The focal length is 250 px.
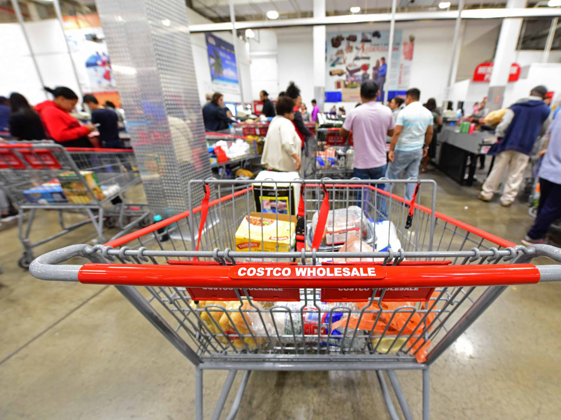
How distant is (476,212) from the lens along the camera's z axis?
367 centimetres

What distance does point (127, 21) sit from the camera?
2371mm

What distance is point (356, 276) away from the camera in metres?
0.61

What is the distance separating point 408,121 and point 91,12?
11.7 meters

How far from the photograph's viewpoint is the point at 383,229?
4.75 ft

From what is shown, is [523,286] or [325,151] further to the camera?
[325,151]

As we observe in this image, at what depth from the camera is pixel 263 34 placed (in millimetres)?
12234

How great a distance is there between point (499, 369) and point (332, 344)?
48.4 inches

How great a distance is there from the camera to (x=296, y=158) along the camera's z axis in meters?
2.99

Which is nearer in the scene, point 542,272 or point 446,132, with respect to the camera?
point 542,272

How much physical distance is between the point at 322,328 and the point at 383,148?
2445mm

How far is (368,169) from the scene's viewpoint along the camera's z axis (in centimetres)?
299

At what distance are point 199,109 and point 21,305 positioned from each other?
2572 millimetres

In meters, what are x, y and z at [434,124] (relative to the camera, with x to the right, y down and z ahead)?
(3.59, -2.00, 5.82)

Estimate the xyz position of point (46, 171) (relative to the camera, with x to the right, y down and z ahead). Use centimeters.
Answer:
(-219, -36, 233)

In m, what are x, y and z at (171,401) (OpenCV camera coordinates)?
(-0.61, 1.08, 1.40)

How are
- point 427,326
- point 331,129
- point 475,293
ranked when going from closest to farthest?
point 427,326 < point 475,293 < point 331,129

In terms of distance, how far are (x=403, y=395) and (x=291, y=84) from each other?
4150 mm

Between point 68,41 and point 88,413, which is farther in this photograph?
point 68,41

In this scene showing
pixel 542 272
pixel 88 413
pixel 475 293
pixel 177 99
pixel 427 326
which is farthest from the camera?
pixel 177 99

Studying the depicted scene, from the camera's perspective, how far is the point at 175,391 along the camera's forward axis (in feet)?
4.74

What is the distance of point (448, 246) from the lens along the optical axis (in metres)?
0.93

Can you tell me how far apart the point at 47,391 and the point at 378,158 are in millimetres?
3324
